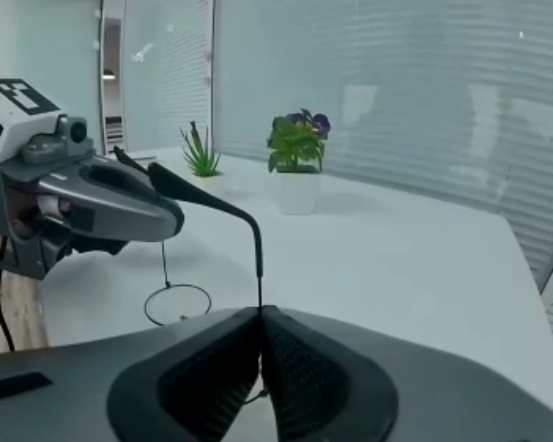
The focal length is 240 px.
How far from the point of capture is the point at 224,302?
0.642ft

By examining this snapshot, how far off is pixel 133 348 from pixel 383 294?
0.208m

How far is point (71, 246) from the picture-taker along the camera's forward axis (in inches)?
7.00

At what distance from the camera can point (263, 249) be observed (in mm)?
277

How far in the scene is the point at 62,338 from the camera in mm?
131

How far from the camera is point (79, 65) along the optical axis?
160.1cm

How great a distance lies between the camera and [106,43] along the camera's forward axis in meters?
1.618

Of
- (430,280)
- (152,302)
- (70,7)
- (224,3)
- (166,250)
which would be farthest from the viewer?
(70,7)

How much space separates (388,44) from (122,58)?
1.734 m

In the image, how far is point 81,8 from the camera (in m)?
1.346

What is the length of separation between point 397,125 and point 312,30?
0.335m

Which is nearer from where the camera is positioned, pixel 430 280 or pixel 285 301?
pixel 285 301

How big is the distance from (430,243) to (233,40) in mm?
819

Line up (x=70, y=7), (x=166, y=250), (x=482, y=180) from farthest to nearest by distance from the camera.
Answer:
(x=70, y=7) → (x=482, y=180) → (x=166, y=250)

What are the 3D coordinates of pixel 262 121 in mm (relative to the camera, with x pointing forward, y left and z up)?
(708, 43, 313)

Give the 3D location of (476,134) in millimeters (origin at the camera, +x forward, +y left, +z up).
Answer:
(387, -410, 163)

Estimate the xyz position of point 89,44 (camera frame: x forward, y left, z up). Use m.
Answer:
(1.569, 1.865, 1.712)

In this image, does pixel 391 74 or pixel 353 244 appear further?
pixel 391 74

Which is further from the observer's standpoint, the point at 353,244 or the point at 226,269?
the point at 353,244

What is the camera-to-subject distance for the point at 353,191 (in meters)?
0.495

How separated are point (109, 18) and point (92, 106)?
35.81 inches

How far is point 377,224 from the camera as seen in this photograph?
1.148ft

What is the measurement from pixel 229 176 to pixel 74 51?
2.585 metres
